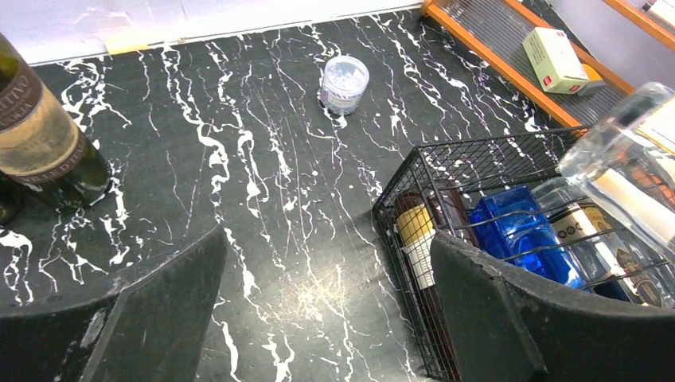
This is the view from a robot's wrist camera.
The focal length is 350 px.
1. Suppose a half-photo thumbnail must exclude the bottle located at [52, 161]. Which half, left or right, should it show?
Options: left | right
right
2. Say the rack located at [470, 167] is blown rightward. Does it drift toward the edge or the middle of the image?
Options: the edge | the middle
the edge
3. If the image were rotated 180 degrees, which side would the bottle located at [52, 161] be on, left or right?
Options: left | right
right
